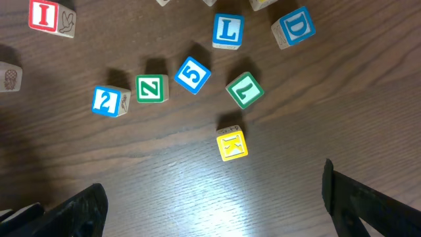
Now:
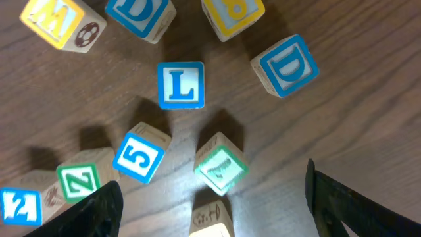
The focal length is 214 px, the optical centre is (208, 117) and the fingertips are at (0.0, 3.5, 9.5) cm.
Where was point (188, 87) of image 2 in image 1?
[232, 31]
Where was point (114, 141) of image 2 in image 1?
[170, 71]
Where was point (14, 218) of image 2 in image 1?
[99, 109]
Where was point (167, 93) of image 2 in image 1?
[218, 33]
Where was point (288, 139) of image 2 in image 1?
[290, 84]
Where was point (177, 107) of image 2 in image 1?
[224, 44]
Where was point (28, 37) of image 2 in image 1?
out of view
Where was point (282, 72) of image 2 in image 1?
[292, 28]
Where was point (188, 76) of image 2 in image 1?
[233, 24]
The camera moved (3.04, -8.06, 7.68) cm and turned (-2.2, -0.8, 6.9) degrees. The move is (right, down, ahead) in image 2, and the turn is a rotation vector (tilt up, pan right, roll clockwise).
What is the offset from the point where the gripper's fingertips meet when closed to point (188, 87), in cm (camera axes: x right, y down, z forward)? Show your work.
Match in image 1: (232, 31)
Lens distortion: small
Without the rotation = (232, 31) rotated by (2.2, 0.8, -6.9) degrees = (224, 19)
Shift in y = 19 − 87 = -68 px
Pixels from centre = 19 − 117 = -98 px
Depth = (focal length × move down − pixels from centre × move ahead) ÷ shift = (214 × (-8.06) − (-98) × 7.68) ÷ (-68) = (-1724.84 − (-752.64)) ÷ (-68) = -972.2 ÷ (-68) = 14.3 cm
Right of the camera = (x − centre x) × depth ÷ focal length = (188 − 208) × 14.3 ÷ 214 = -1.3 cm
Down from the camera = (y − centre y) × depth ÷ focal length = (87 − 117) × 14.3 ÷ 214 = -2.0 cm
From the fingertips = (right, down, depth) − fingertips = (-1.3, -2.0, 14.3) − (0.0, 3.5, 9.5) = (-1.3, -5.5, 4.8) cm
Would the fingertips close on that exact spot? no
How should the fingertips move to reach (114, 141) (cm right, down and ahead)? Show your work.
Match in image 1: (170, 71)
Lens distortion: small
Without the rotation = (170, 71) rotated by (2.2, 0.8, -6.9) degrees = (167, 67)
Shift in y = 67 − 141 = -74 px
Pixels from centre = 67 − 117 = -50 px
Depth = (focal length × move down − pixels from centre × move ahead) ÷ shift = (214 × (-8.06) − (-50) × 7.68) ÷ (-74) = (-1724.84 − (-384)) ÷ (-74) = -1340.84 ÷ (-74) = 18.1 cm
Right of the camera = (x − centre x) × depth ÷ focal length = (114 − 208) × 18.1 ÷ 214 = -8.0 cm
Down from the camera = (y − centre y) × depth ÷ focal length = (141 − 117) × 18.1 ÷ 214 = 2.0 cm
From the fingertips = (right, down, depth) − fingertips = (-8.0, 2.0, 18.1) − (0.0, 3.5, 9.5) = (-8.0, -1.5, 8.6) cm
Would the fingertips close on that exact spot? no
